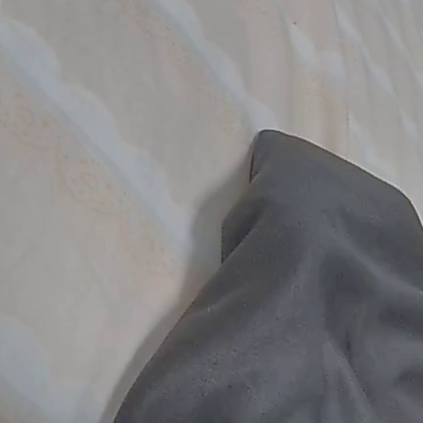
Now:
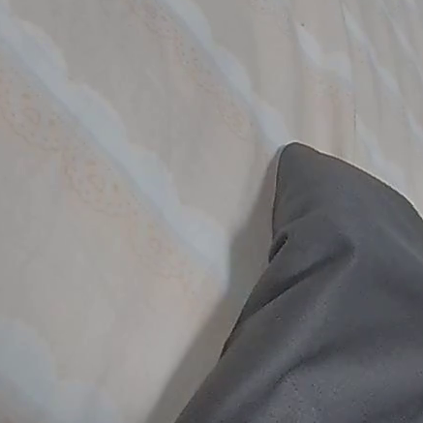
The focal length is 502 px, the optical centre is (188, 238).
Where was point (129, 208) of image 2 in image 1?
[121, 206]
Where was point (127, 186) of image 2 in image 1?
[119, 184]
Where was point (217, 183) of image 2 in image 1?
[209, 181]
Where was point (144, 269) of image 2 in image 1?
[137, 267]
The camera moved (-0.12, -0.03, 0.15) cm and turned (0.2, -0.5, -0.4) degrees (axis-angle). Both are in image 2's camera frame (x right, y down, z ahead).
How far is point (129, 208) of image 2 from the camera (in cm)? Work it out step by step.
Same point in image 1: (121, 206)
Lens distortion: small
Without the rotation = (121, 206) rotated by (-0.2, 0.5, 0.4) degrees = (126, 207)
Shift in x = 126 - 129 = -3 px, too small to triangulate
Depth: about 16.0 cm
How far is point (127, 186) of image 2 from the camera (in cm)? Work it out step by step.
Same point in image 1: (119, 184)
Lens distortion: small
Without the rotation = (119, 184) rotated by (-0.2, 0.5, 0.4) degrees = (124, 185)
Shift in x = 124 - 127 = -3 px, too small to triangulate
Depth: about 16.2 cm
